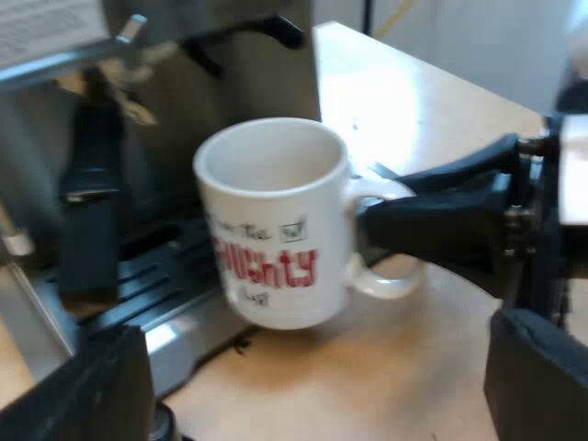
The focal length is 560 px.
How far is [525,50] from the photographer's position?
130.3 cm

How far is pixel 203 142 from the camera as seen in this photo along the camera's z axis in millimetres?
444

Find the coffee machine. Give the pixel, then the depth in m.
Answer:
(230, 83), 0.433 m

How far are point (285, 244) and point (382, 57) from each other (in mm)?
573

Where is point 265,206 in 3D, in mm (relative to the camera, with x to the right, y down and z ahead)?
(-17, -13, 258)

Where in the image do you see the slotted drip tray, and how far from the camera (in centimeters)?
(156, 286), 37.7 centimeters

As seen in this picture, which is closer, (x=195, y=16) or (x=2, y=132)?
(x=195, y=16)

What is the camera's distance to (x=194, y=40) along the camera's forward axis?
35.1 centimetres

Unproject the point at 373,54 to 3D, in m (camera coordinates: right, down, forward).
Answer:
(0.101, -0.252, 0.783)

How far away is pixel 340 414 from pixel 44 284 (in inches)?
8.49

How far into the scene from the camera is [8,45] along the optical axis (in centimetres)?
22.0

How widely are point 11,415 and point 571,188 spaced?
204 mm

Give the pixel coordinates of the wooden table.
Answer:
(395, 367)

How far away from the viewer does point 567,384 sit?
0.293 ft

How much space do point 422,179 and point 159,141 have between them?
0.712 ft

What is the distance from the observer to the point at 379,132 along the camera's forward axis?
633mm

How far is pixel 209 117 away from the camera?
43.5 cm

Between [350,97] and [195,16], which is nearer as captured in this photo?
[195,16]

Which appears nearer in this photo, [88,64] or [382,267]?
[88,64]

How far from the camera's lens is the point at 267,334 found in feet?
1.37

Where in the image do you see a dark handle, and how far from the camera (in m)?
(92,212), 0.221 m
